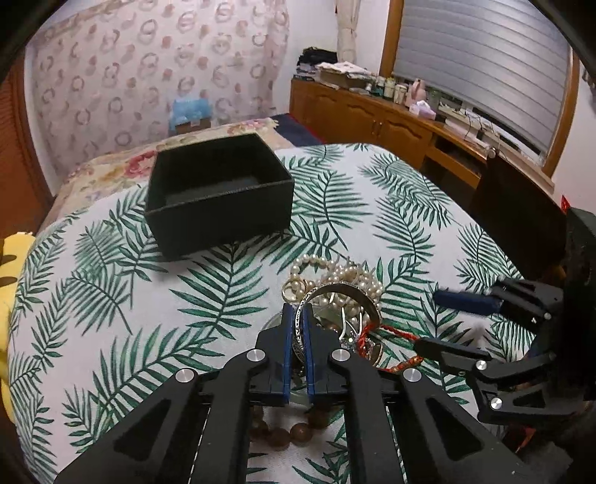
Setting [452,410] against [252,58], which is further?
[252,58]

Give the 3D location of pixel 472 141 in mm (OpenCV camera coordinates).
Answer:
(1059, -681, 958)

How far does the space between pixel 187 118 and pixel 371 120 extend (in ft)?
4.647

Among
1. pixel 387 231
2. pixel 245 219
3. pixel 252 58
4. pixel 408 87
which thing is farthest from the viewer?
pixel 252 58

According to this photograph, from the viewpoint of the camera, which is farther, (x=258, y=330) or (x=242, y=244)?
(x=242, y=244)

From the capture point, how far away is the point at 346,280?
17.8cm

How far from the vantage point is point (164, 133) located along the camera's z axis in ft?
5.061

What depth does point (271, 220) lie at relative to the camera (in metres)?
0.209

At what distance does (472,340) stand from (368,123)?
5.036 feet

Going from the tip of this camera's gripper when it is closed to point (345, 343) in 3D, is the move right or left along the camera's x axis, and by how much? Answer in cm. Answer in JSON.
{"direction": "right", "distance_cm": 3.0}

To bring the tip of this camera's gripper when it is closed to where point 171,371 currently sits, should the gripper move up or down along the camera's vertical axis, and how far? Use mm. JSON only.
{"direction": "down", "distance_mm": 48}

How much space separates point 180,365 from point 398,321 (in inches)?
6.74

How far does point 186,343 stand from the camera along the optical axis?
0.143 metres

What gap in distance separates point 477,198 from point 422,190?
1.815 ft

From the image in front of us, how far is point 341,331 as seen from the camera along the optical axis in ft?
0.462

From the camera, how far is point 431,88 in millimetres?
1146

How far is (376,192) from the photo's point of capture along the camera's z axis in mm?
292

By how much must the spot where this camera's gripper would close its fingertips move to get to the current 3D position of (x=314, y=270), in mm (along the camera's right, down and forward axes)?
(14, -20, 68)

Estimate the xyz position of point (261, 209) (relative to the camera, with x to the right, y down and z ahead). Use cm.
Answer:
(-3.2, -3.8, 19.4)

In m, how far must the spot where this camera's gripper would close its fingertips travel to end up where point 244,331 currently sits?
0.051

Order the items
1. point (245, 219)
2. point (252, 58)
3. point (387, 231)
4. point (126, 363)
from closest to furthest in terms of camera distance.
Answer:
point (126, 363)
point (245, 219)
point (387, 231)
point (252, 58)

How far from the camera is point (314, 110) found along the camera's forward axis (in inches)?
67.26

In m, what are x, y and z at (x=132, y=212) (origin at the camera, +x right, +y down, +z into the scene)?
(-0.206, -0.052, 0.227)

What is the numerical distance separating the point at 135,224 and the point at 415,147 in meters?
1.364

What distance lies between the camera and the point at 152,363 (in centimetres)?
12.8

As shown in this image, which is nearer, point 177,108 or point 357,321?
point 357,321

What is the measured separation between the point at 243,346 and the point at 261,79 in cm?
221.0
